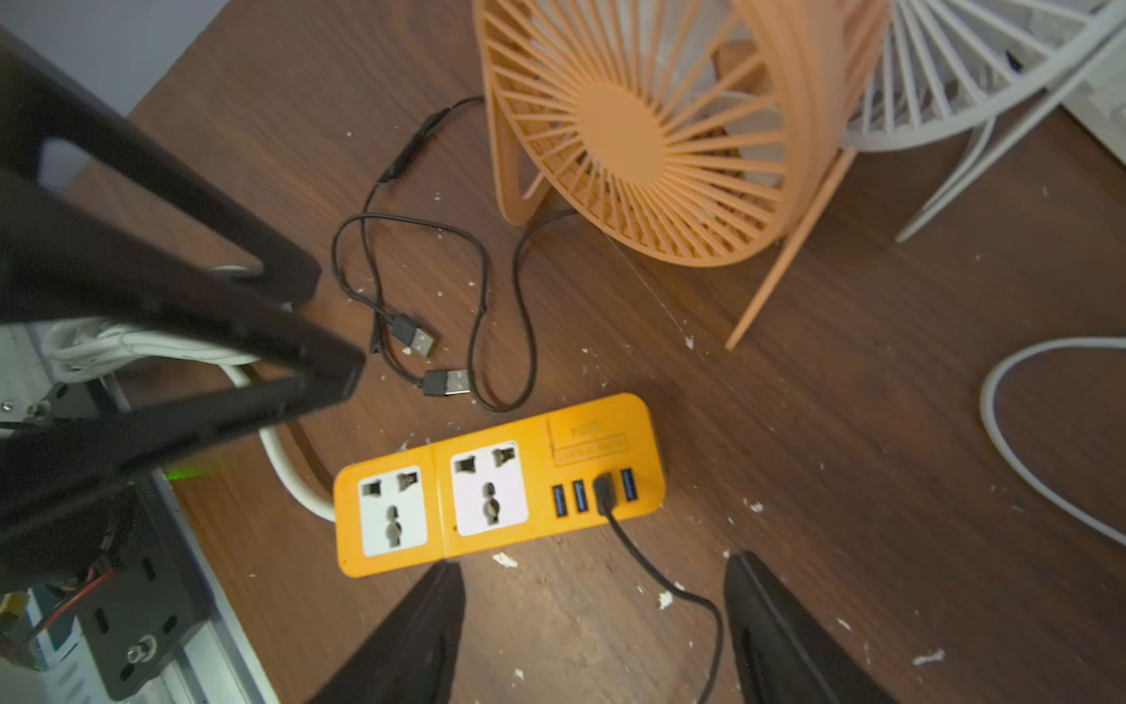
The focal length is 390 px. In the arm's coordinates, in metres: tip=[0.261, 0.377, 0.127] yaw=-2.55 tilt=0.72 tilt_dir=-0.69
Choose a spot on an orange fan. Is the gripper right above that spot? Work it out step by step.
Orange fan: pixel (670, 111)
Going straight down, the gripper lands at: (615, 526)
Offset right in the picture ≈ 0.028 m
Offset up in the picture ≈ 0.123 m
Picture right, in the arm's axes = (cos(yaw), sin(yaw)) = (cos(-2.55), sin(-2.55)) = (-0.830, -0.558)
Picture up, in the arm's axes = (-sin(yaw), cos(yaw)) = (0.558, -0.830)
Move = offset right × picture right + offset up × picture up = 0.028 × (-0.830, -0.558) + 0.123 × (0.558, -0.830) = (0.045, -0.118) m
Goal = tip + move = (0.261, 0.377) + (0.045, -0.118) = (0.306, 0.259) m
Distance to move = √(0.045² + (-0.118)²) = 0.126 m
Lined up (within 0.02 m)? 0.126 ≥ 0.02, so no
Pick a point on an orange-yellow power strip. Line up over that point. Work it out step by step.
Orange-yellow power strip: pixel (494, 487)
Going straight down, the gripper lands at: (615, 526)
Offset right in the picture ≈ -0.056 m
Offset up in the picture ≈ 0.012 m
Picture right, in the arm's axes = (cos(yaw), sin(yaw)) = (cos(-2.55), sin(-2.55)) = (-0.830, -0.558)
Picture up, in the arm's axes = (-sin(yaw), cos(yaw)) = (0.558, -0.830)
Move = offset right × picture right + offset up × picture up = -0.056 × (-0.830, -0.558) + 0.012 × (0.558, -0.830) = (0.053, 0.021) m
Goal = tip + move = (0.261, 0.377) + (0.053, 0.021) = (0.314, 0.398) m
Distance to move = √(0.053² + 0.021²) = 0.057 m
Lined up to begin with (within 0.02 m)? 0.057 ≥ 0.02, so no
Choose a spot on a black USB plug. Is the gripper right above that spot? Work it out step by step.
Black USB plug: pixel (416, 338)
Going straight down, the gripper lands at: (615, 526)
Offset right in the picture ≈ -0.119 m
Offset up in the picture ≈ 0.086 m
Picture right, in the arm's axes = (cos(yaw), sin(yaw)) = (cos(-2.55), sin(-2.55)) = (-0.830, -0.558)
Picture up, in the arm's axes = (-sin(yaw), cos(yaw)) = (0.558, -0.830)
Move = offset right × picture right + offset up × picture up = -0.119 × (-0.830, -0.558) + 0.086 × (0.558, -0.830) = (0.147, -0.005) m
Goal = tip + move = (0.261, 0.377) + (0.147, -0.005) = (0.408, 0.372) m
Distance to move = √(0.147² + (-0.005)²) = 0.147 m
Lined up (within 0.02 m)? 0.147 ≥ 0.02, so no
